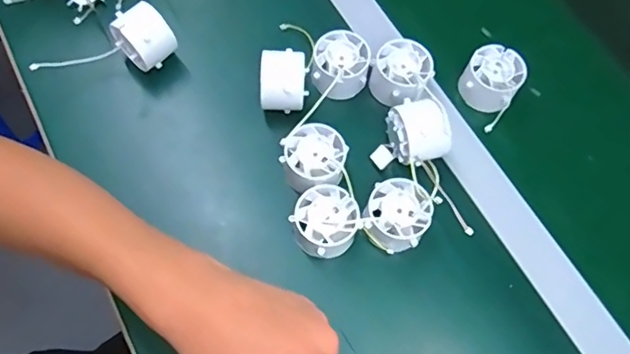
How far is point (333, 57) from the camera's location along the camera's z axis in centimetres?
47.6

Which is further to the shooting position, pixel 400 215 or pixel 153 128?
pixel 153 128

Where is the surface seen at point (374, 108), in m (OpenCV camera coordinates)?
(0.054, -0.062, 0.496)

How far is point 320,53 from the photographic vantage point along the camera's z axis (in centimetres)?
47.5

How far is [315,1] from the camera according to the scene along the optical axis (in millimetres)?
538

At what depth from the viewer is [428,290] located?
43.6cm

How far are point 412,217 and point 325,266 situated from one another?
0.080m

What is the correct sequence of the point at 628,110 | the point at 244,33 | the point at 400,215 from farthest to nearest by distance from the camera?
the point at 628,110 > the point at 244,33 > the point at 400,215

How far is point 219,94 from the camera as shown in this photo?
498 mm

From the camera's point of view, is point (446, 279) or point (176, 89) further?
point (176, 89)

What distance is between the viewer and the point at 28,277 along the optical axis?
0.502 metres

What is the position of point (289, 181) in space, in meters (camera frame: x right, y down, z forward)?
(-0.021, 0.004, 0.452)

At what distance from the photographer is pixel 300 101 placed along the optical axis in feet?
1.522

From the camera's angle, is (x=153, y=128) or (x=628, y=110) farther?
(x=628, y=110)

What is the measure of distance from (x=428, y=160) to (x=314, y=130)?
0.327 ft

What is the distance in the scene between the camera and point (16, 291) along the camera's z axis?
0.498m

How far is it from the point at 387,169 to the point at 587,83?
29.6cm

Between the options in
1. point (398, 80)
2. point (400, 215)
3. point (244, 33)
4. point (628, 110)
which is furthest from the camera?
point (628, 110)

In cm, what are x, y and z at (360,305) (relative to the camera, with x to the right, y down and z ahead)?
(3.6, 10.3, 43.4)

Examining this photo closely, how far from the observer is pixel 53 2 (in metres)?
0.516

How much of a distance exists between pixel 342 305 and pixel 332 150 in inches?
4.90

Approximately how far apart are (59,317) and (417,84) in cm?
40.4

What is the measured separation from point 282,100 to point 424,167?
5.21 inches
